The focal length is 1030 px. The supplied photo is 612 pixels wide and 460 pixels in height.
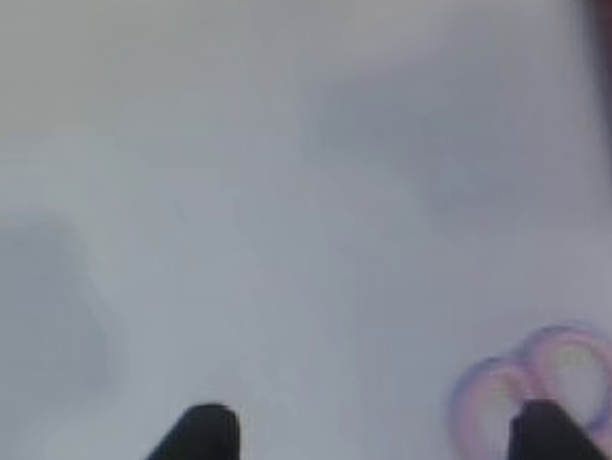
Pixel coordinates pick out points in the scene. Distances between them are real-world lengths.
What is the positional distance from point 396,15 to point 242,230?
0.081 metres

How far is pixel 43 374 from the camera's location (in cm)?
27.9

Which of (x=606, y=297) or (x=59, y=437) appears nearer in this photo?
(x=59, y=437)

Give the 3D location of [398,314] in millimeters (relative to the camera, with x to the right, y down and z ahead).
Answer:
(26, 24, 295)

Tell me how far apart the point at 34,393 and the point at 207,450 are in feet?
0.605

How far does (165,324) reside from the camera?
0.937 ft

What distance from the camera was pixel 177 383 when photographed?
283 mm

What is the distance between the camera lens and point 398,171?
11.91 inches

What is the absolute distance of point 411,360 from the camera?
293 millimetres

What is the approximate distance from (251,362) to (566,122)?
0.395ft

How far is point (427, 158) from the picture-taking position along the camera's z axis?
30.5 centimetres

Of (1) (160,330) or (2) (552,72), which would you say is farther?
(2) (552,72)

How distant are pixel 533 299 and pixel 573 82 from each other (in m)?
0.069

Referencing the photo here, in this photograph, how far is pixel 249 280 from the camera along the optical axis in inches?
11.45

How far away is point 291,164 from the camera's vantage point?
0.298m

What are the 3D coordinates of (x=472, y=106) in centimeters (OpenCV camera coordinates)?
(5.0, -3.8, 31.0)

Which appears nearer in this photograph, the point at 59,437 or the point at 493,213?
the point at 59,437

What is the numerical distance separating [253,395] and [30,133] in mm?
95

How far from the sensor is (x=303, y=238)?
11.62 inches

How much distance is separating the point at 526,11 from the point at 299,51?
73 millimetres

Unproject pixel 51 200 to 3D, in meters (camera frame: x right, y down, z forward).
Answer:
(-0.069, -0.008, 0.287)
